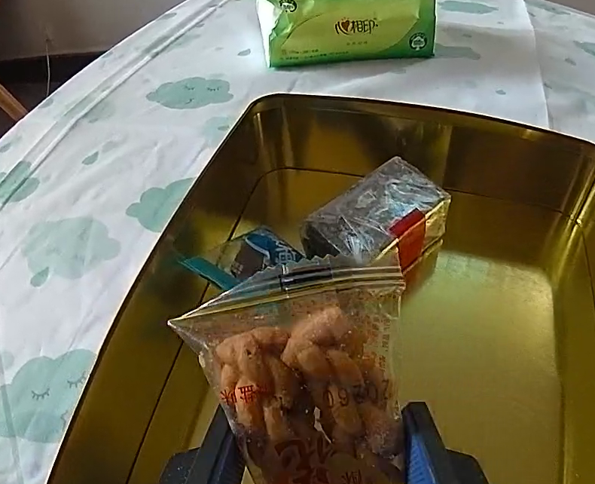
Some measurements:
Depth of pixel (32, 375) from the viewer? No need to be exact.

~18 centimetres

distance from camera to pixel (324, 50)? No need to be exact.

~34 centimetres

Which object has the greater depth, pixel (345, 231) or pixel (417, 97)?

pixel (417, 97)

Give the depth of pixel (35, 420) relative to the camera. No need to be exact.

~17 centimetres

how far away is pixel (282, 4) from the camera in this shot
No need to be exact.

~33 centimetres

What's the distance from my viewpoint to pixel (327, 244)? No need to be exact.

~18 centimetres

